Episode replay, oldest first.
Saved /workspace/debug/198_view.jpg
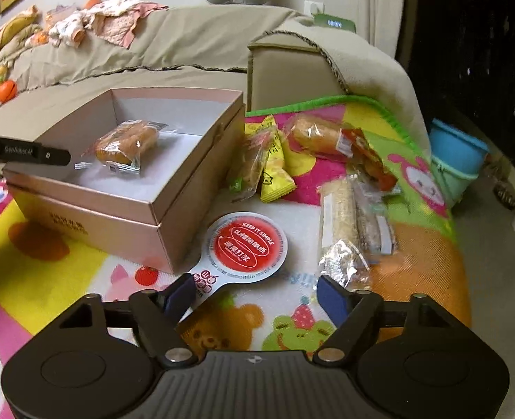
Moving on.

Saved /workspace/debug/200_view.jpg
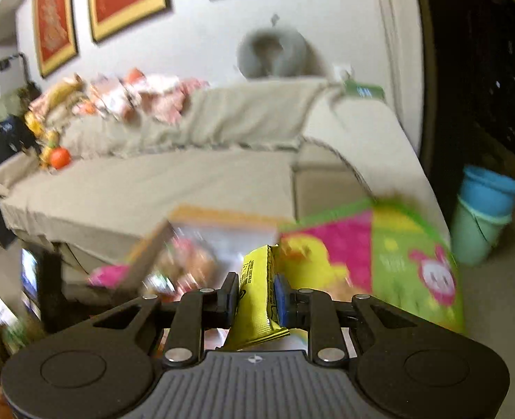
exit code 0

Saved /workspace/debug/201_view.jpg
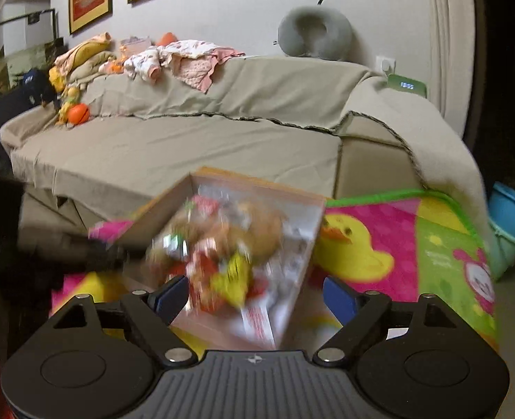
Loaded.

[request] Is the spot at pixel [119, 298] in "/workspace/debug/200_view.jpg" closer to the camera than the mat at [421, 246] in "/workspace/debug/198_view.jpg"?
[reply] No.
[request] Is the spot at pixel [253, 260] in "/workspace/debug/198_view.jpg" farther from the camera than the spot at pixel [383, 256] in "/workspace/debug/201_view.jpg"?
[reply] No.
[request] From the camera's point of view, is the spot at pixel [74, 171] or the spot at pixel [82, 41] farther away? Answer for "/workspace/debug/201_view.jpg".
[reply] spot at pixel [82, 41]
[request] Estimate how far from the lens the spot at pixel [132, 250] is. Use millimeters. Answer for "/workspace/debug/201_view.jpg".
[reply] 242
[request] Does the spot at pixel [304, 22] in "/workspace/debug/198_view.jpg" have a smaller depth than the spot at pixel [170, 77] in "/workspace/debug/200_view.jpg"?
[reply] Yes.
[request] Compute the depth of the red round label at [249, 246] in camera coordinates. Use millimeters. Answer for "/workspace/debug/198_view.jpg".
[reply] 177
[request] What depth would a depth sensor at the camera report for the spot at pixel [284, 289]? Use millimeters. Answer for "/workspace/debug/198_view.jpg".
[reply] 171
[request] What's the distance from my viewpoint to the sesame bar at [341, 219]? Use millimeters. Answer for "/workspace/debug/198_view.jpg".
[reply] 182
